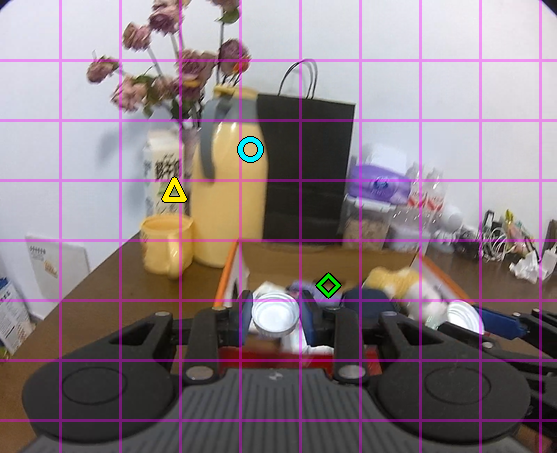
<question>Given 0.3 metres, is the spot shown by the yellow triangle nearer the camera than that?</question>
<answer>no</answer>
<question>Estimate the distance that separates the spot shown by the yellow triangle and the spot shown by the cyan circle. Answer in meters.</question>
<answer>The spot shown by the yellow triangle and the spot shown by the cyan circle sit about 0.202 metres from each other.</answer>
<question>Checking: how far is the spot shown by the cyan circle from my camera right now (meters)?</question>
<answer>Judging by eye, the spot shown by the cyan circle is 0.412 metres from the camera.</answer>
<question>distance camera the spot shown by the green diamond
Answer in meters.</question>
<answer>The z-distance from the camera to the spot shown by the green diamond is 0.432 metres.</answer>
